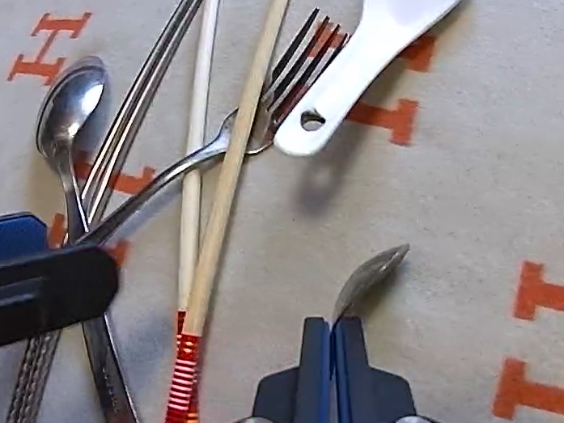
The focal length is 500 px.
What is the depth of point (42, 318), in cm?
9.4
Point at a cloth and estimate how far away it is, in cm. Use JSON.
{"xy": [490, 164], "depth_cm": 14.6}
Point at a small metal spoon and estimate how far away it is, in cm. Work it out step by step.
Position in the image: (369, 279)
Endpoints: (334, 308), (405, 244)
Apparent size = sqrt((405 - 334)^2 + (308 - 244)^2) = 96 px
Physical size: about 2.8 cm
Distance = focal length * physical size / apparent size = 500 * 2.8 / 96 = 14.6 cm
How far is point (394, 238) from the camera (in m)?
0.146
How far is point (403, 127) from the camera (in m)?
0.157
